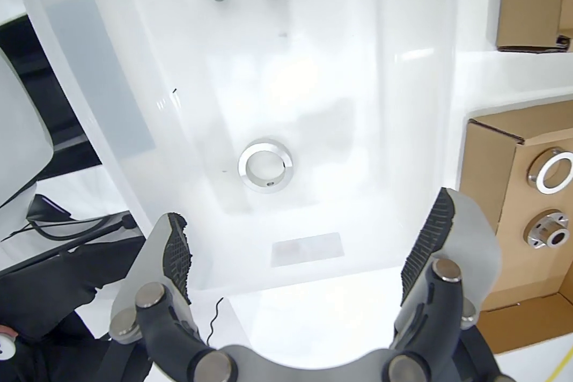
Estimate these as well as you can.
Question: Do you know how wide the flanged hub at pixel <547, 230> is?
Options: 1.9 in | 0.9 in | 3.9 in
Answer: 1.9 in

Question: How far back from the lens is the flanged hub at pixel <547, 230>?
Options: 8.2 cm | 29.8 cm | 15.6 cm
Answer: 29.8 cm

